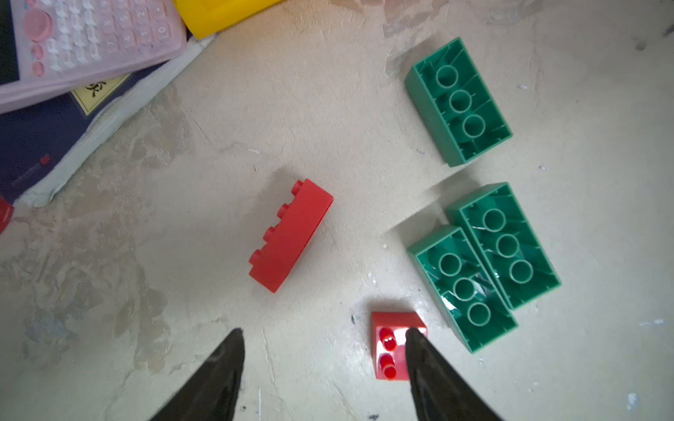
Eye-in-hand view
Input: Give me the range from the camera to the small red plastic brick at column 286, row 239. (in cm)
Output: 13.8 cm
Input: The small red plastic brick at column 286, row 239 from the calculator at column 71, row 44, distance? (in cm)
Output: 18.5 cm
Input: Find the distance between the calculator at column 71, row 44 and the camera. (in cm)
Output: 15.3 cm
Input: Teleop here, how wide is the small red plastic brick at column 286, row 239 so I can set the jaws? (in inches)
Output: 0.8 in
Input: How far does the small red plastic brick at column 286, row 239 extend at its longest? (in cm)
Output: 6.3 cm
